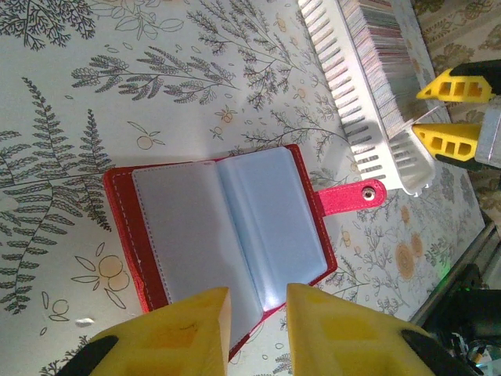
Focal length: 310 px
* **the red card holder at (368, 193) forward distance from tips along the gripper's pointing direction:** 135 mm
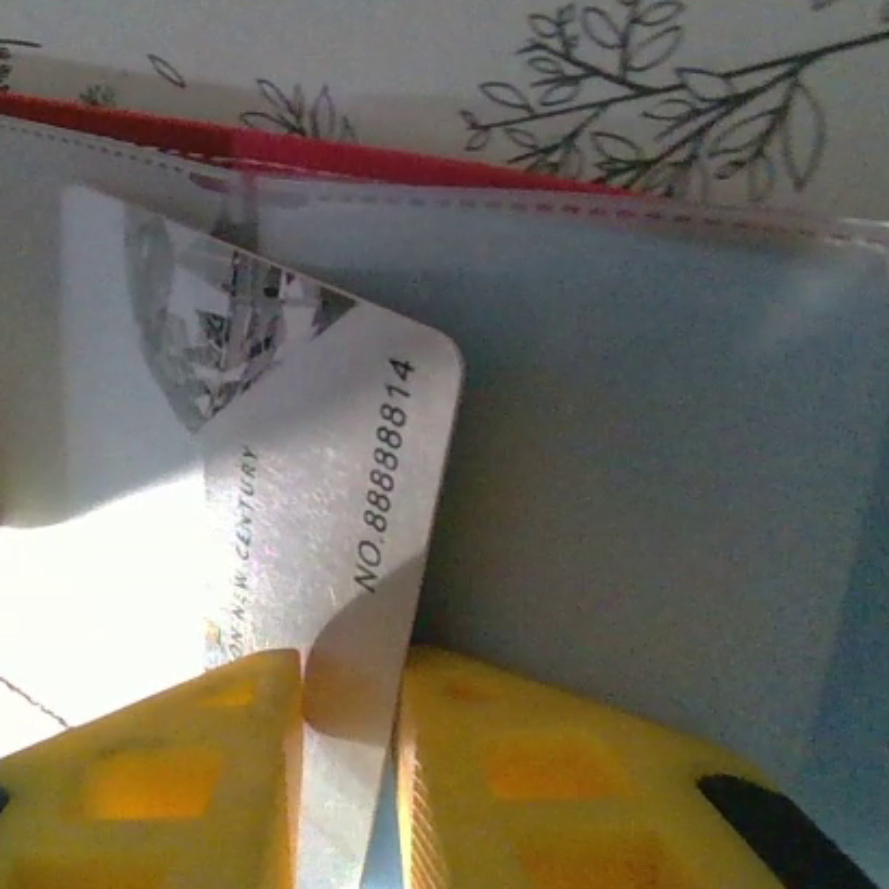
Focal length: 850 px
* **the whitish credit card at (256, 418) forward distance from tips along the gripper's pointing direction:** 5 mm
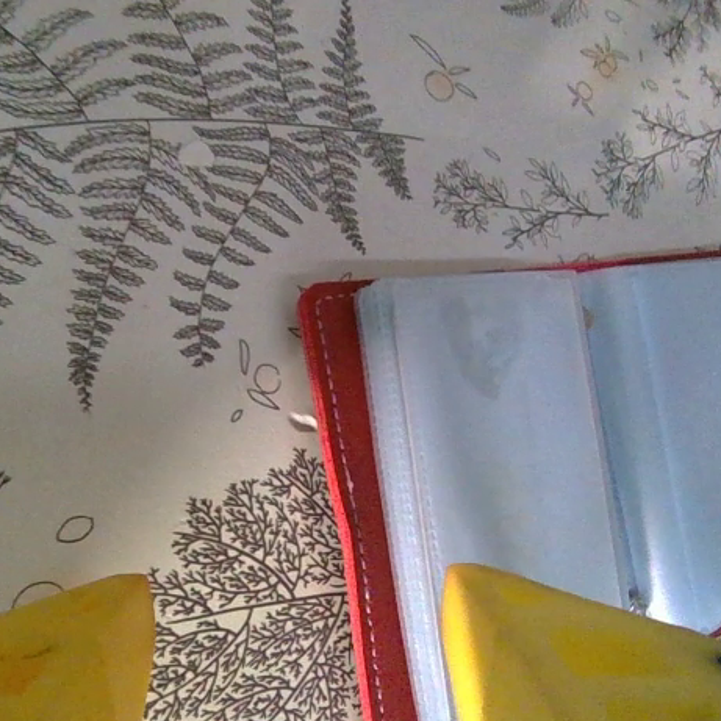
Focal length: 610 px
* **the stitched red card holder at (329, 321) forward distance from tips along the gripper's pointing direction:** 44 mm
